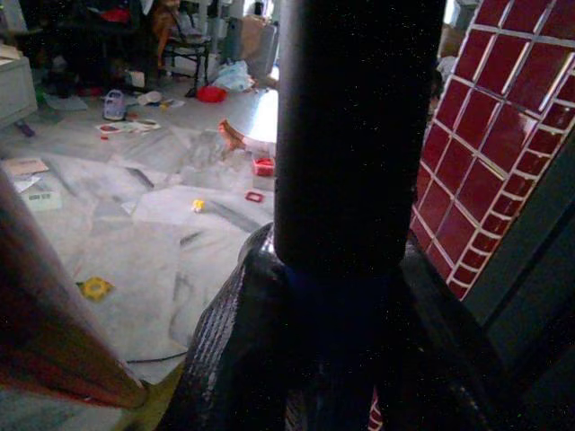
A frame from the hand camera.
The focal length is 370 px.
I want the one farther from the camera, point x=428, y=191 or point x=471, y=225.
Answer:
Looks like point x=428, y=191.
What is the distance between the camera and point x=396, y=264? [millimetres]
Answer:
Roughly 64 mm from the viewpoint.
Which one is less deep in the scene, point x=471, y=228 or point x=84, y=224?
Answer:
That's point x=471, y=228.
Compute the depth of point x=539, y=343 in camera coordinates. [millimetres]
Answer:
367 mm.
